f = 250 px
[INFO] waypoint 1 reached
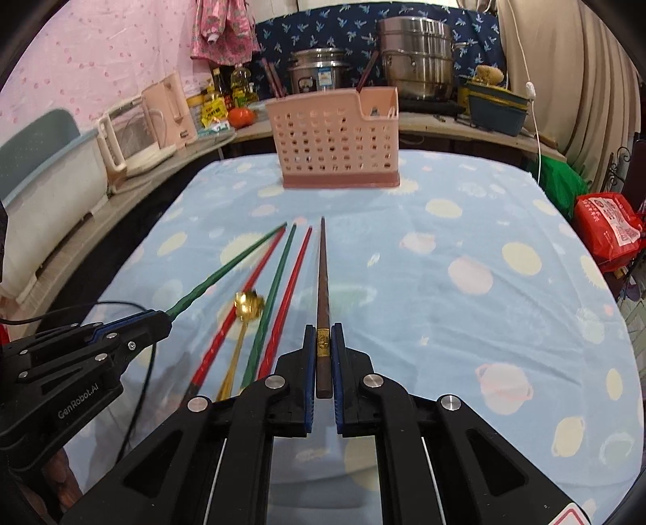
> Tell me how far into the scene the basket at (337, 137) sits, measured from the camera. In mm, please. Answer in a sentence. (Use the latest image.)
In camera coordinates, the basket at (337, 137) has a depth of 304 millimeters.
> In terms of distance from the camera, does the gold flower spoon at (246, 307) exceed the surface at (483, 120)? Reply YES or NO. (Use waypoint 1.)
NO
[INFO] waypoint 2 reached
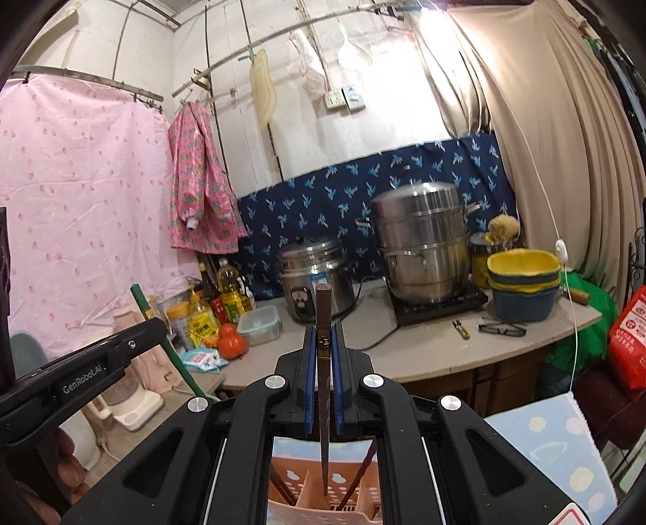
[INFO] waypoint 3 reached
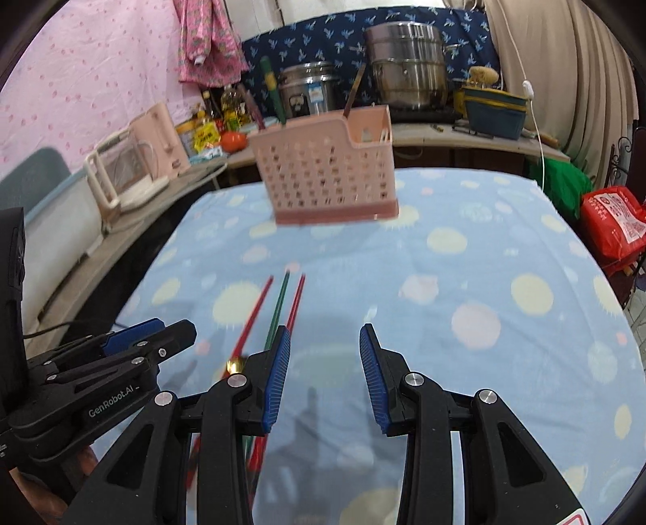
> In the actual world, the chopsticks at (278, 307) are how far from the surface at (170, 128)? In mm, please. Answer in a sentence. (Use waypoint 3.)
The straight-line distance between the chopsticks at (278, 307) and the surface at (170, 128) is 621 millimeters.
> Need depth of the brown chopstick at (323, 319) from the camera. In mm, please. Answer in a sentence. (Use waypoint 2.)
In camera coordinates, the brown chopstick at (323, 319) has a depth of 108 millimeters.
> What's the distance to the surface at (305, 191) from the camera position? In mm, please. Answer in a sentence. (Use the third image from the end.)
Judging by eye, the surface at (305, 191) is 364 millimeters from the camera.
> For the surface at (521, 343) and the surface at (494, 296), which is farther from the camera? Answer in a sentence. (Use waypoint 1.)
Depth comparison of the surface at (521, 343) and the surface at (494, 296): the farther is the surface at (494, 296).
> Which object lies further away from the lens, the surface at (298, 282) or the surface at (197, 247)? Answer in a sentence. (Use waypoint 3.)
As for the surface at (298, 282) and the surface at (197, 247), the farther away is the surface at (197, 247).
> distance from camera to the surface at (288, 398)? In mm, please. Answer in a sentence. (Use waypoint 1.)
Judging by eye, the surface at (288, 398) is 71 millimeters from the camera.
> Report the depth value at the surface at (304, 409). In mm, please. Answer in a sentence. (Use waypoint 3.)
The range from the camera to the surface at (304, 409) is 165 millimeters.
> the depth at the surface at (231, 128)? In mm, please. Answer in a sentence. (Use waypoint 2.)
Seen from the camera, the surface at (231, 128) lies at a depth of 1070 millimeters.
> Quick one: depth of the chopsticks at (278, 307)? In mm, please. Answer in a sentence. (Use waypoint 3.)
The picture puts the chopsticks at (278, 307) at a depth of 247 millimeters.
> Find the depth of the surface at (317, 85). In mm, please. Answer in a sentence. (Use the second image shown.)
The depth at the surface at (317, 85) is 758 millimeters.
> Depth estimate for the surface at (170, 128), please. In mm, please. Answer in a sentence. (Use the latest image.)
Seen from the camera, the surface at (170, 128) lies at a depth of 502 millimeters.
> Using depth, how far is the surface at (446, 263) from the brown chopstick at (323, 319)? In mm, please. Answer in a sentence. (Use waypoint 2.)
The Euclidean distance from the surface at (446, 263) to the brown chopstick at (323, 319) measures 598 millimeters.
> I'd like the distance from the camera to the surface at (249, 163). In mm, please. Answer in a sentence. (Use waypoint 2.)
From where the picture was taken, the surface at (249, 163) is about 1105 millimeters away.
